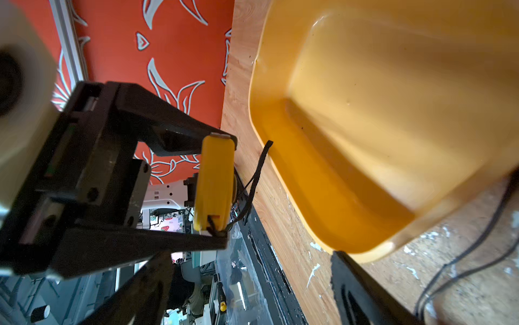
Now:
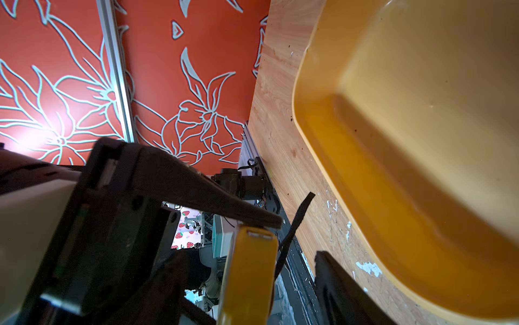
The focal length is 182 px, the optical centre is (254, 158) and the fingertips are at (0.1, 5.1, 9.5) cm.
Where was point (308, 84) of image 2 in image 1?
[261, 89]
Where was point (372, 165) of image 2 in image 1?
[314, 156]
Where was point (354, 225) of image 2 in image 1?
[298, 210]
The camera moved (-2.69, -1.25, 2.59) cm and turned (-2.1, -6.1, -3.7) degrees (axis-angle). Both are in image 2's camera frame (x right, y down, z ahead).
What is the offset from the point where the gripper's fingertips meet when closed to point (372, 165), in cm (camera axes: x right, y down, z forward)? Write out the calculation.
Match in image 1: (314, 156)
Lens distortion: small
Without the rotation = (314, 156) rotated by (2.1, 6.1, 3.7) degrees = (337, 154)
Parallax in x = 337 - 372 = -35 px
Pixels from centre = 337 - 254 = 83 px
Depth = (focal length * move right - pixels from centre * move ahead) / parallax = (182 * (-2.69) - 83 * 2.59) / (-35) = (-489.58 - 214.97) / (-35) = -704.55 / (-35) = 20.1 cm
Right of the camera ≈ 13.2 cm
Down from the camera ≈ 0.7 cm
Offset = (right, down, depth) - fingertips = (13.2, 0.7, 20.1) - (0.1, 5.1, 9.5) = (13.1, -4.4, 10.6) cm
If I closed now, would that point be between the fingertips? no
